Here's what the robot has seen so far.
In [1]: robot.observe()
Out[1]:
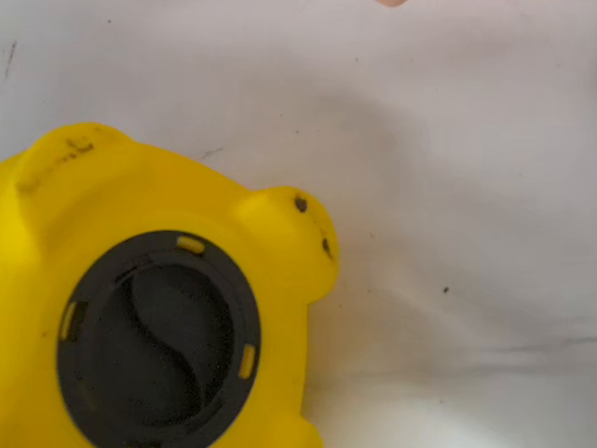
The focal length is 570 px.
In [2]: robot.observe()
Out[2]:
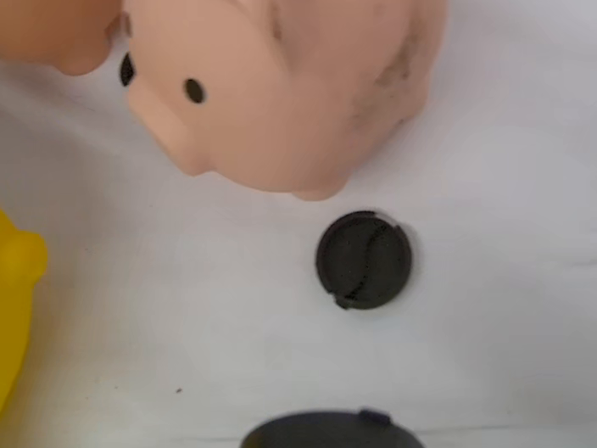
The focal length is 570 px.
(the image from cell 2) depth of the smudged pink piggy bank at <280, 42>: 0.15 m.
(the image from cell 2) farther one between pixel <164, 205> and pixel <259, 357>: Pixel <164, 205>.
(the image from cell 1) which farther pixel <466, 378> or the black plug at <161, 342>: Pixel <466, 378>.
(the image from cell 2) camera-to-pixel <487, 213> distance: 0.22 m.
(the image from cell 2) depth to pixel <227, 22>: 0.15 m.
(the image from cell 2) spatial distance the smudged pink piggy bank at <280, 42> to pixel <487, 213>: 0.11 m.
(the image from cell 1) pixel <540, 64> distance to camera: 0.14 m.
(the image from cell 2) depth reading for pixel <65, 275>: 0.24 m.
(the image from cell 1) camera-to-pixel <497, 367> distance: 0.14 m.
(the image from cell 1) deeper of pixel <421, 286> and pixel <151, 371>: Pixel <421, 286>.
